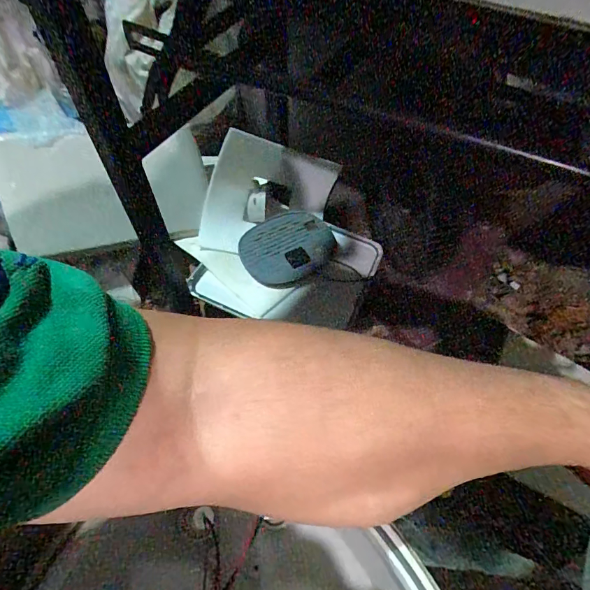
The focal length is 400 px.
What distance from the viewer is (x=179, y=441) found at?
0.169 metres

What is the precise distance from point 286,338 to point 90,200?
667 mm

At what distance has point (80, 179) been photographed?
2.265ft

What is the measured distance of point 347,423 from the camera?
0.601ft

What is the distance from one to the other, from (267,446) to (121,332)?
8.0 cm

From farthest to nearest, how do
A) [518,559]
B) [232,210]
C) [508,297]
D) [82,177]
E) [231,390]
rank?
1. [508,297]
2. [232,210]
3. [82,177]
4. [518,559]
5. [231,390]

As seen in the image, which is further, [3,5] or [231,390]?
[3,5]

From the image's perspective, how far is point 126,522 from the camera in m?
0.299

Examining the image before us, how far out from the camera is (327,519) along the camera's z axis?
0.644 ft

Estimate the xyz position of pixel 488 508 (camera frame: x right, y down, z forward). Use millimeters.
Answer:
(166, 182, 340)

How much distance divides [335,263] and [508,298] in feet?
1.446

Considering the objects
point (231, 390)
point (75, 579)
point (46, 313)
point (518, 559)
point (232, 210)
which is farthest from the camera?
point (232, 210)

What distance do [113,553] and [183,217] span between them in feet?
2.796

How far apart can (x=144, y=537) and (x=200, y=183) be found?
30.04 inches

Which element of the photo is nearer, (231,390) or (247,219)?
(231,390)

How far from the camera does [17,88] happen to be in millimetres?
909

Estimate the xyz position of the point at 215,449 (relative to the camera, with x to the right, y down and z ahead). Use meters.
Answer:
(-0.035, 0.067, 0.174)

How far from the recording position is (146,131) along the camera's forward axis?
1.520ft

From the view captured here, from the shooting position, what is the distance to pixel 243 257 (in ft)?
2.532

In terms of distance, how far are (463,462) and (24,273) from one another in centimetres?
22.4

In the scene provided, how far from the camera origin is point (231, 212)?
79.6 centimetres

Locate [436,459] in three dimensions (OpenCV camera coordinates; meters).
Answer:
(0.073, 0.085, 0.206)

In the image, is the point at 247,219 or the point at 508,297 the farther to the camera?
the point at 508,297
